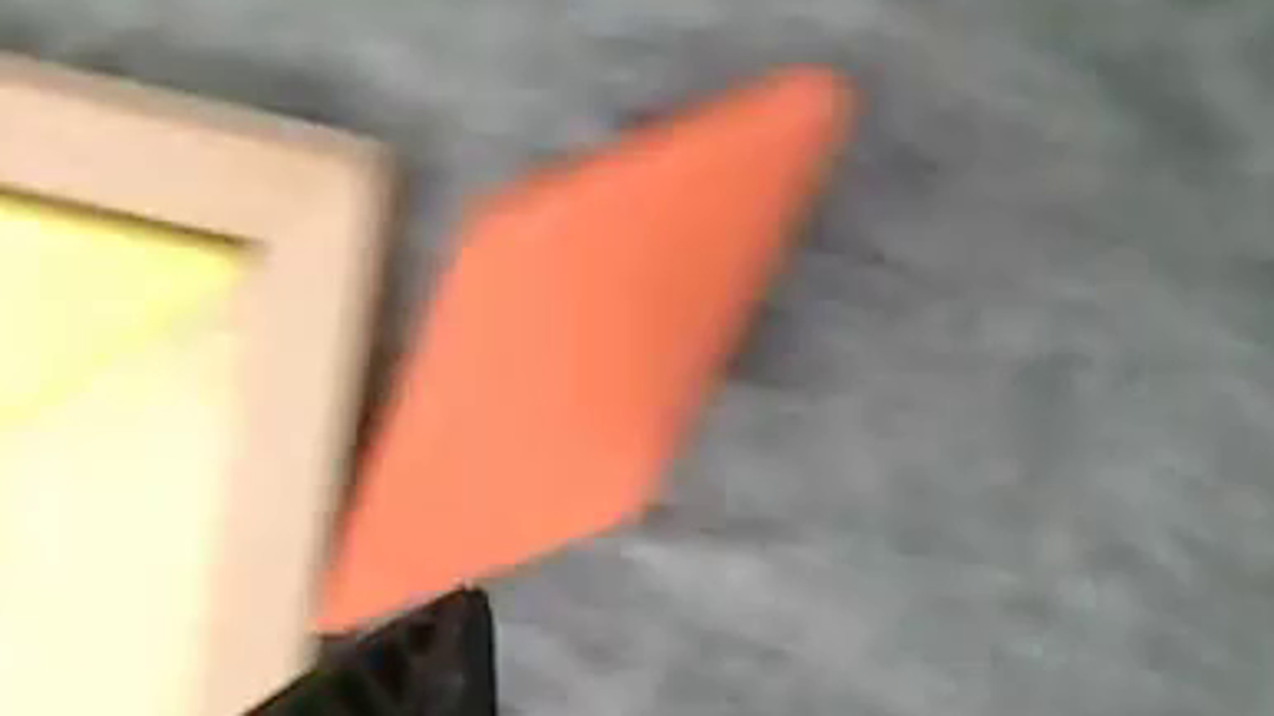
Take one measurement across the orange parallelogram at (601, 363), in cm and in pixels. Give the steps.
True span ≈ 2.7 cm
Opposite edges: (441, 274), (692, 414)
Span in pixels = √((692 - 441)² + (414 - 274)²) = 287 px
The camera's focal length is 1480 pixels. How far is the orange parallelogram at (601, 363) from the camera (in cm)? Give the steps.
Distance = focal length × true span / span in pixels = 1480 × 2.7 / 287 = 13.9 cm
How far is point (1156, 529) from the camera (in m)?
0.157
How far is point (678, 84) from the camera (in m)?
0.140
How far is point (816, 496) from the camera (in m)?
0.156
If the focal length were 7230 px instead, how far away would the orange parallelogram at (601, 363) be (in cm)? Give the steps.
Distance = focal length × true span / span in pixels = 7230 × 2.7 / 287 = 68.0 cm
